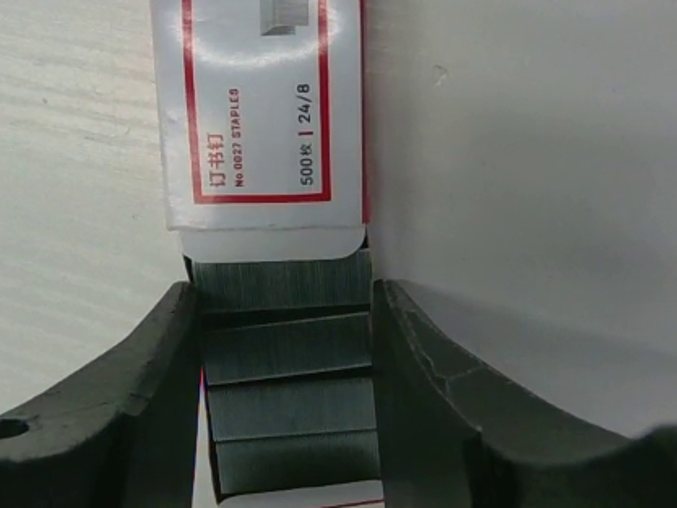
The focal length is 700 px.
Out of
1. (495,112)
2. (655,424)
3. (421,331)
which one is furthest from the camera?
(655,424)

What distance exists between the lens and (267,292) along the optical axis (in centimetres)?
14.2

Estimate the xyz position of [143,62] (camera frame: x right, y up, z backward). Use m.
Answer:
(-0.040, 0.039, -0.139)

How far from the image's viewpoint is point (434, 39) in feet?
0.440

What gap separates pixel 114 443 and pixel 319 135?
0.077 metres

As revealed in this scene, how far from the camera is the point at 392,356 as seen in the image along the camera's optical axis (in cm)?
10.9

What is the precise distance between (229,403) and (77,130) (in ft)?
0.217

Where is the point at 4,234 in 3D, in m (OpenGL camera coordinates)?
(-0.076, 0.004, -0.155)

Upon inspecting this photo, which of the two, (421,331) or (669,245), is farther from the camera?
(669,245)

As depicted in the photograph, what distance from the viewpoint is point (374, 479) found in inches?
6.10

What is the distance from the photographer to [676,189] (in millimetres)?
142

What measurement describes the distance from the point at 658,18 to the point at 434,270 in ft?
0.211

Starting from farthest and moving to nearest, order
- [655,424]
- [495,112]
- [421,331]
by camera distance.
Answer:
1. [655,424]
2. [495,112]
3. [421,331]

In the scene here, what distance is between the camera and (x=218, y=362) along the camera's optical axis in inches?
5.70

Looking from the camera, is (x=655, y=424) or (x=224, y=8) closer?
(x=224, y=8)

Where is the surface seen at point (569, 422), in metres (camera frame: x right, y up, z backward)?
(0.025, -0.018, -0.079)

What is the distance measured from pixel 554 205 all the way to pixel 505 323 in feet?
0.092

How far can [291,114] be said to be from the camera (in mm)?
130

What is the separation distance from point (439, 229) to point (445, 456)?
80 mm

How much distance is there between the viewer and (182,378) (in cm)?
10.9

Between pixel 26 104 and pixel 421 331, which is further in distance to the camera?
pixel 26 104

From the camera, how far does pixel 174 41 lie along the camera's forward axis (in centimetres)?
12.6

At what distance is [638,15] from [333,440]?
0.338 ft
